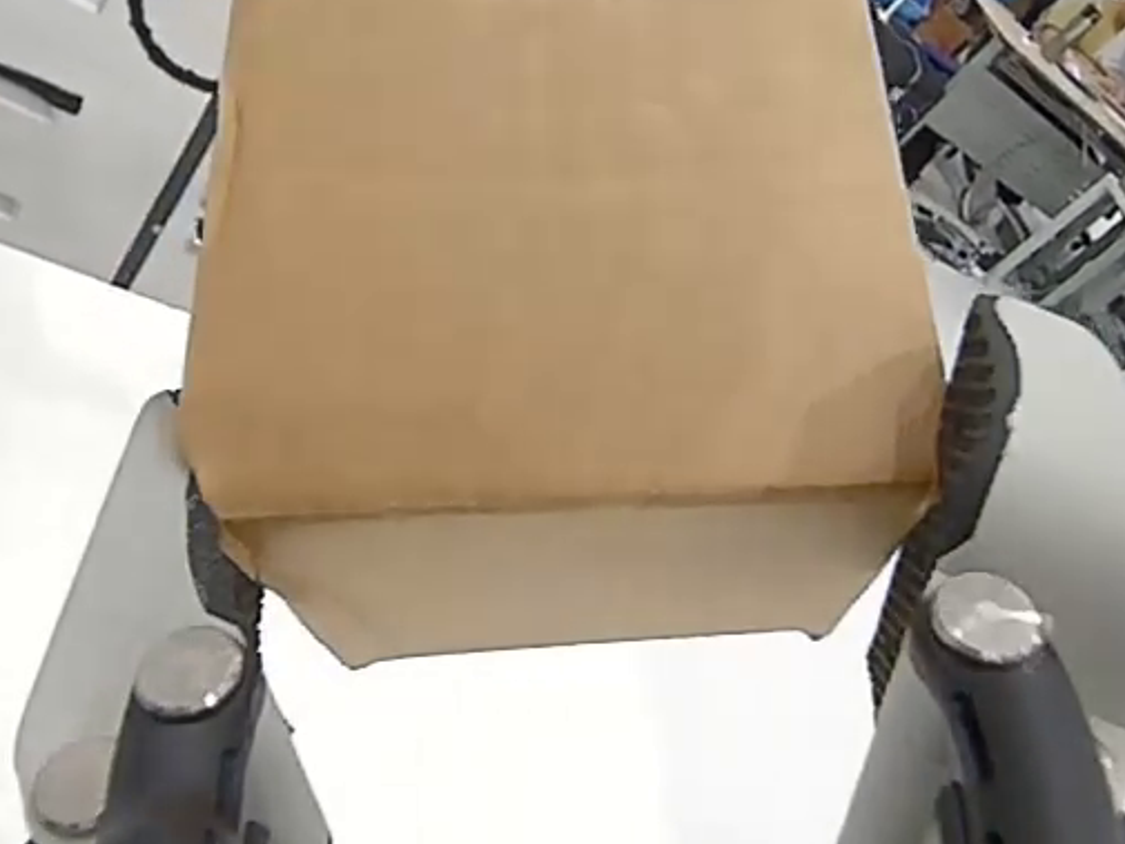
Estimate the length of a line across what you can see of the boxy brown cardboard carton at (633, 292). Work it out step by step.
Real size ~ 8.0 cm
Edges: (194, 301), (925, 287)
Size in pixels = sqrt((925 - 194)**2 + (301 - 287)**2) = 731 px
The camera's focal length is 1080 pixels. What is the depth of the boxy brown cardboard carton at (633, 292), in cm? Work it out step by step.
Depth = focal length * real size / size in pixels = 1080 * 8.0 / 731 = 11.8 cm
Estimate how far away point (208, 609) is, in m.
0.102
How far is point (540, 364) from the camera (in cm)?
11.5
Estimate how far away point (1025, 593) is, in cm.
9.4
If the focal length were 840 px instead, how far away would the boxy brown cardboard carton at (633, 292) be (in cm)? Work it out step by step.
Depth = focal length * real size / size in pixels = 840 * 8.0 / 731 = 9.2 cm
